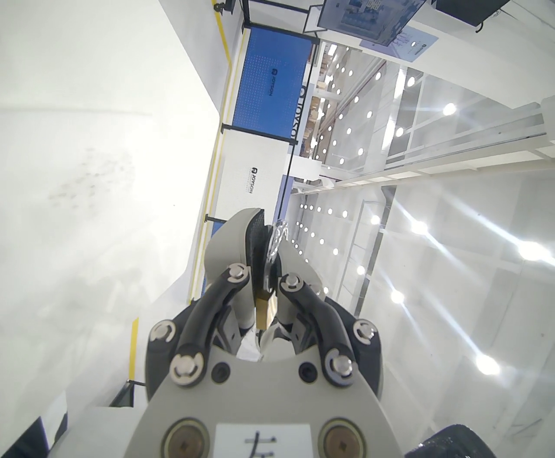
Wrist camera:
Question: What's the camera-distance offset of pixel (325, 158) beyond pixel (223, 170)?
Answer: Approximately 7.51 m.

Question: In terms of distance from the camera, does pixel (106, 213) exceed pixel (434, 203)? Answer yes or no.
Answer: No.

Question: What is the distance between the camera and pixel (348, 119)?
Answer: Approximately 9.18 m.

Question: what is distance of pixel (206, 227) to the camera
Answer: Approximately 3.44 m.

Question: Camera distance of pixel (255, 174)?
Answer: Approximately 3.32 m.

